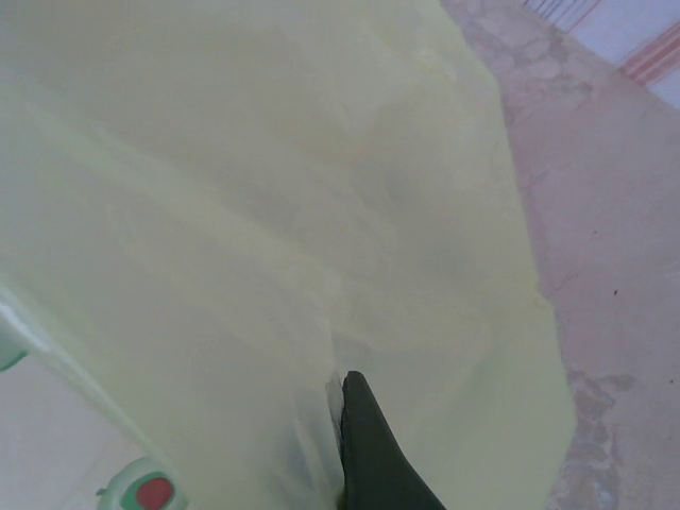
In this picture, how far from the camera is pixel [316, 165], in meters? 0.313 meters
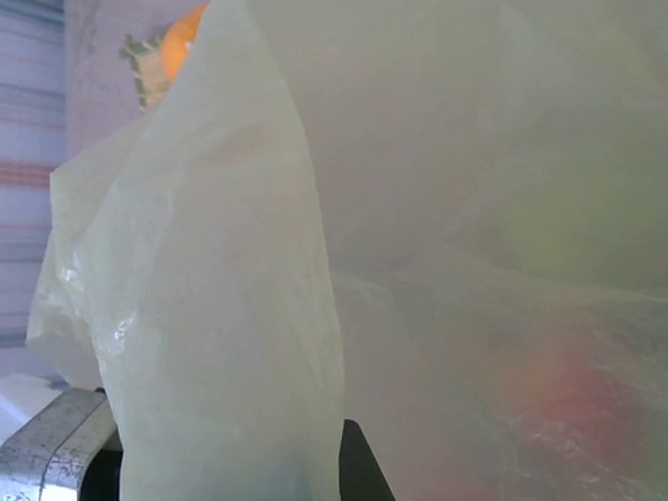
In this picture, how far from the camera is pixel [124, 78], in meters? 0.576 meters
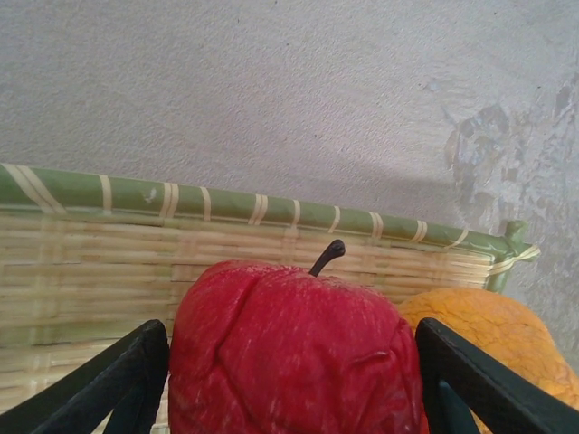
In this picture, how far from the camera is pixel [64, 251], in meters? 0.094 meters
